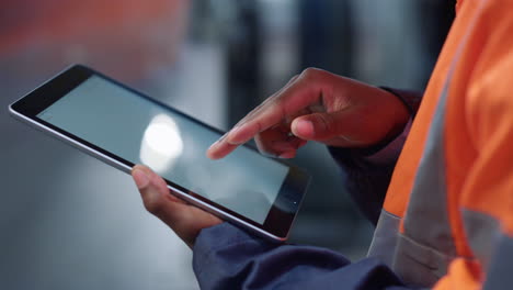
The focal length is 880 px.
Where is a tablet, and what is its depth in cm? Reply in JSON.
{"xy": [166, 148], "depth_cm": 68.9}
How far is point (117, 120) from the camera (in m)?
0.683
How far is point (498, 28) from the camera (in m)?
0.478
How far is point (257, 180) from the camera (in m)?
0.697
